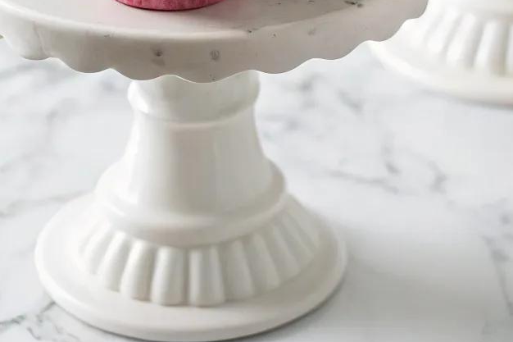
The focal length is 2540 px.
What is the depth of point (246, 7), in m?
1.029
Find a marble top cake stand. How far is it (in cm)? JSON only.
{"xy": [199, 121], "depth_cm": 109.6}
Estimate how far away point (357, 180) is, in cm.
123.0
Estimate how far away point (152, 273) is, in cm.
110.8
